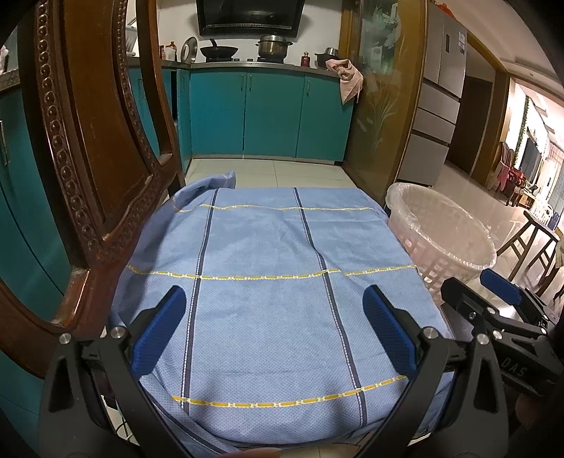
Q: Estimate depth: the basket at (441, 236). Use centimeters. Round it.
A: ~44 centimeters
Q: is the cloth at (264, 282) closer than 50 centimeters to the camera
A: Yes
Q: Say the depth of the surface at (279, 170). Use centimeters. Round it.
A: ~159 centimeters
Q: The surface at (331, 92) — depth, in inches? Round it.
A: ~54 inches
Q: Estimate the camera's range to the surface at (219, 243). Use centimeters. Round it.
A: ~31 centimeters
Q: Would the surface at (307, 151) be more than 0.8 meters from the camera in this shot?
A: Yes
